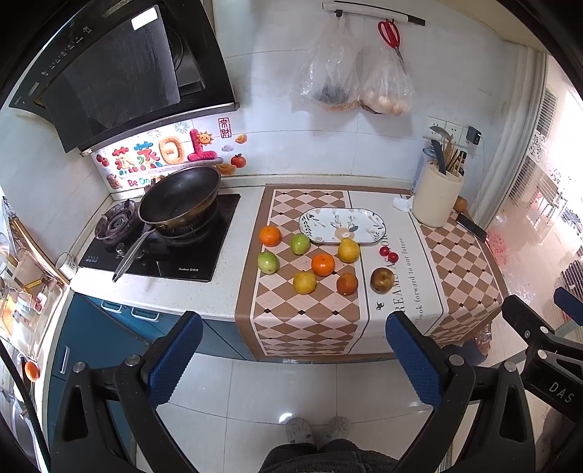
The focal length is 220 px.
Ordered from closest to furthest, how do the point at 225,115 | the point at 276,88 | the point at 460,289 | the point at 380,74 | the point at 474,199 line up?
1. the point at 380,74
2. the point at 460,289
3. the point at 276,88
4. the point at 225,115
5. the point at 474,199

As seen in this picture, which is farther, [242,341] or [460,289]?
[242,341]

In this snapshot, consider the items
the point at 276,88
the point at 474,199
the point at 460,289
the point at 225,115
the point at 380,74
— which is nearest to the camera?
the point at 380,74

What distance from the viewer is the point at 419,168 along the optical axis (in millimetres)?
736

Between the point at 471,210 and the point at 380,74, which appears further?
the point at 471,210

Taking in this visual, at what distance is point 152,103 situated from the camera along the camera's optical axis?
42.7 cm

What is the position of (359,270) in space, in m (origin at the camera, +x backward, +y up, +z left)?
(-0.603, -0.066, -0.186)

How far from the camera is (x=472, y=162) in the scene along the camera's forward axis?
69.1 centimetres

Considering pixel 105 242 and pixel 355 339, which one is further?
pixel 105 242

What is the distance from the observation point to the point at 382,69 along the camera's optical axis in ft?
1.481

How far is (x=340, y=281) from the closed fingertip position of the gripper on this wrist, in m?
0.427

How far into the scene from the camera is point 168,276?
0.604m

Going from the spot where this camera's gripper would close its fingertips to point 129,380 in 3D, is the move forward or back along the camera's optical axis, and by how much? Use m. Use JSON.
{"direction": "back", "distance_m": 0.078}

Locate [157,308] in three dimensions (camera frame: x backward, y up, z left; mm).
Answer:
(-541, -177, 389)

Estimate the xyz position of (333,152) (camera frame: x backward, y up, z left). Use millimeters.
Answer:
(-774, 354, -152)

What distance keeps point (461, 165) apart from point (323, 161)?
0.575 m

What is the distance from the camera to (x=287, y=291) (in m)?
0.570

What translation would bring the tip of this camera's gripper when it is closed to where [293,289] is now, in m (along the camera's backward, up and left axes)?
(-0.442, -0.076, -0.003)

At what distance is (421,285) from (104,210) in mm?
1446

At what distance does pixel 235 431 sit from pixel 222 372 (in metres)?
0.369

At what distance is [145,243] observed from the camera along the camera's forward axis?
2.293 ft

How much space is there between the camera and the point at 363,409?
0.932 m

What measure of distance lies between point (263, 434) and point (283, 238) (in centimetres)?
104.4

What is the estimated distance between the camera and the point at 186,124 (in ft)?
2.232

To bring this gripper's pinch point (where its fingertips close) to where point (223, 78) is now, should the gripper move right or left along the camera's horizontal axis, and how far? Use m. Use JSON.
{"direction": "left", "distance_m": 0.198}

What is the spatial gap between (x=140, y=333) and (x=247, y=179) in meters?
0.936

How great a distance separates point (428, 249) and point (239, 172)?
76.6 cm
